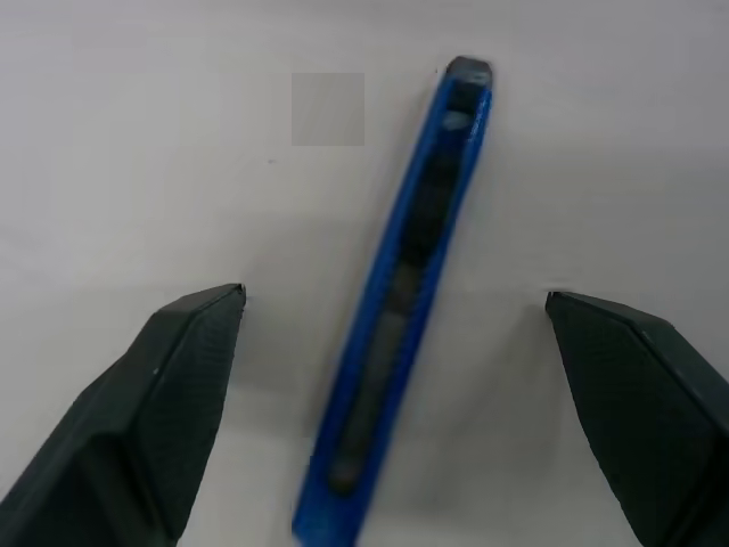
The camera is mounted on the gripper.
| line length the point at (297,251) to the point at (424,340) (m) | 0.038 |
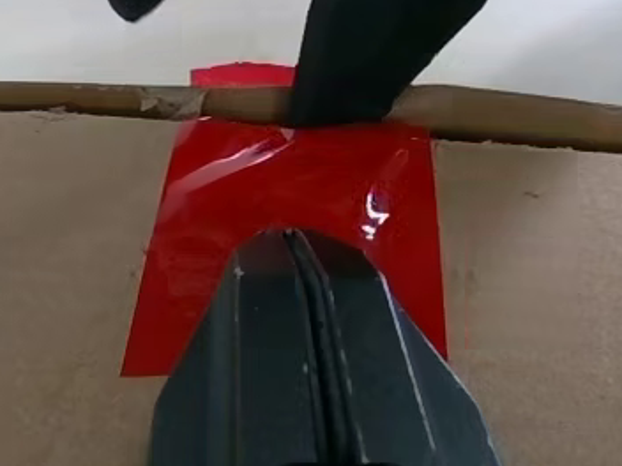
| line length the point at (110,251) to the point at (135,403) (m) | 0.026 |
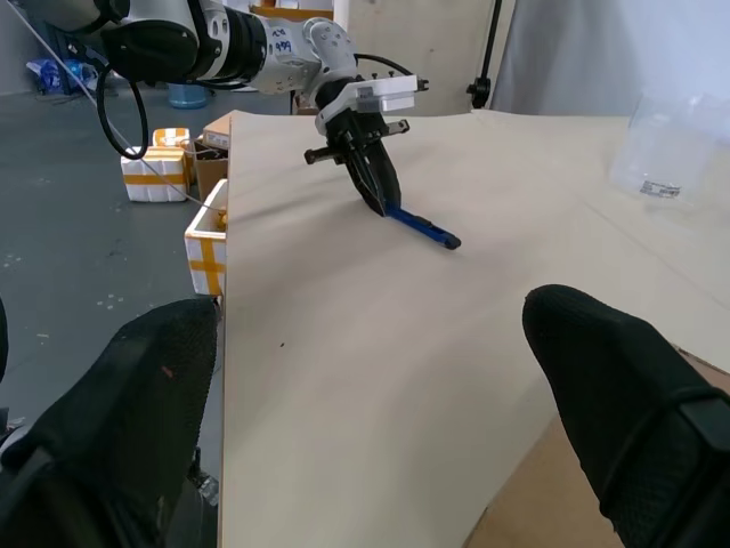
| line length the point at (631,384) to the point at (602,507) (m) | 0.024 |
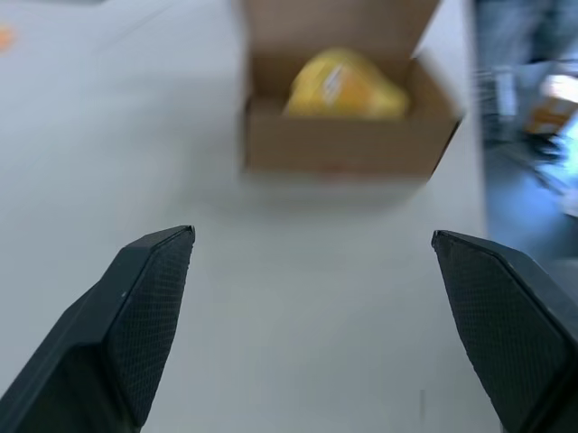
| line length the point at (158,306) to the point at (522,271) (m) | 0.074 |
